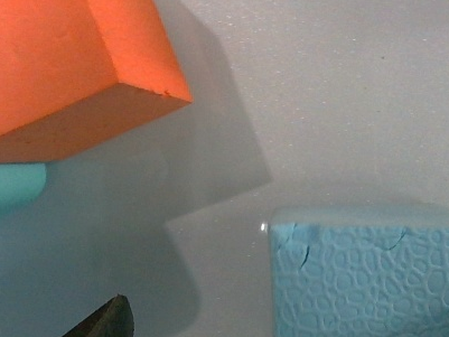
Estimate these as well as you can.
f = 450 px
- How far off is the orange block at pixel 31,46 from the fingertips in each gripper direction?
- left by 68 mm / up by 51 mm / forward by 42 mm
